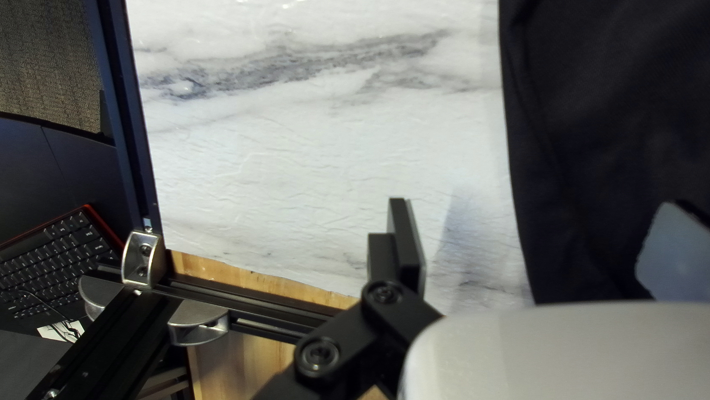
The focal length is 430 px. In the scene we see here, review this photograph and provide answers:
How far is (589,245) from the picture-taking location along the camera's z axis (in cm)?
20.5

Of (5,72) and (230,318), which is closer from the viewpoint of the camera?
(230,318)

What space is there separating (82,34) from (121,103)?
3.330 ft

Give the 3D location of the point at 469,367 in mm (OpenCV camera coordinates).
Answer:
(19, 27, 70)

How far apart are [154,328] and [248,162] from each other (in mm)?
116

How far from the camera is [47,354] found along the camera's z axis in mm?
695

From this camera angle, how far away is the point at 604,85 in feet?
0.563

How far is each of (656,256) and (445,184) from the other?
0.292ft

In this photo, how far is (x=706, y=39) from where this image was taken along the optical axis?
6.20 inches

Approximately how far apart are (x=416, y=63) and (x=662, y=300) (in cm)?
12.2

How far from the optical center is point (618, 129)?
0.587 feet

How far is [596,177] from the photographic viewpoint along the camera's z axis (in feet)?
0.628

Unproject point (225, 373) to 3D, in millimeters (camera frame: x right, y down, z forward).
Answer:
(-101, 135, 335)

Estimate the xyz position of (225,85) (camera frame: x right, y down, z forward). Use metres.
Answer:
(-0.060, -0.053, 0.202)

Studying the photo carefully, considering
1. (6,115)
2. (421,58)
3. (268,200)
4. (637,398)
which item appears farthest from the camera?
(6,115)

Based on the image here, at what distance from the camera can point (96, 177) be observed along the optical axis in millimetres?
500

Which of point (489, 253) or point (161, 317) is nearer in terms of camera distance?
point (489, 253)

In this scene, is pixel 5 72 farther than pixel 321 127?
Yes

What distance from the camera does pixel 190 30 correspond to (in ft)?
0.628

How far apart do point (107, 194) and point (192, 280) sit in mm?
300

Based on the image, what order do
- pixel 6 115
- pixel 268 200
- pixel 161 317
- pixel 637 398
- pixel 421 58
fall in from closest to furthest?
1. pixel 637 398
2. pixel 421 58
3. pixel 268 200
4. pixel 161 317
5. pixel 6 115

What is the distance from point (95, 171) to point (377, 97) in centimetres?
43.1

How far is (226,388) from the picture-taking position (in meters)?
0.346
